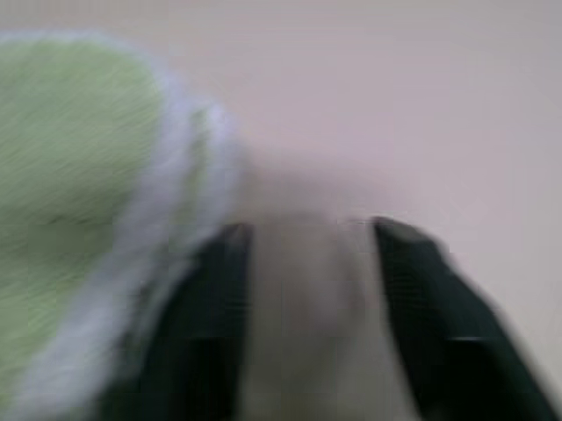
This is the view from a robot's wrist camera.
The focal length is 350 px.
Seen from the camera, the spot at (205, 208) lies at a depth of 0.104 m.
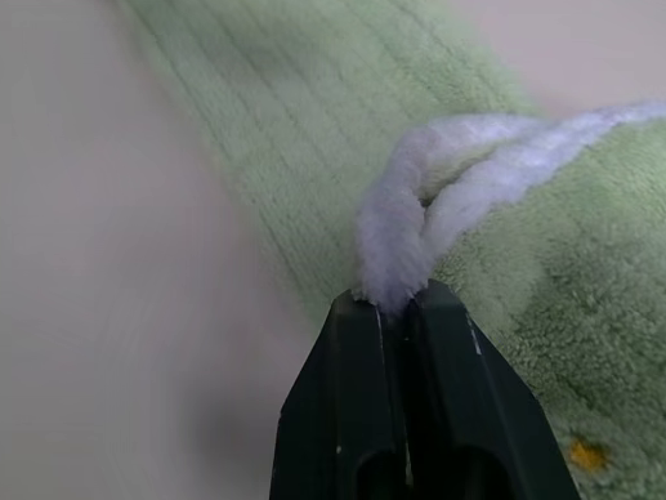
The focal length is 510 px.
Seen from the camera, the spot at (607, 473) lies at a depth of 0.081 m.
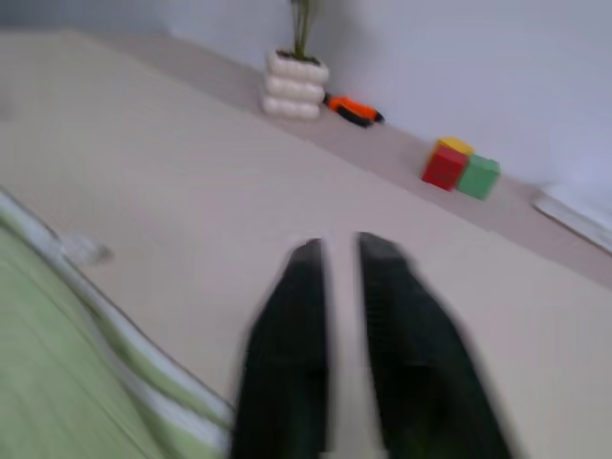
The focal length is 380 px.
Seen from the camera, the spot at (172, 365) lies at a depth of 0.197 m.
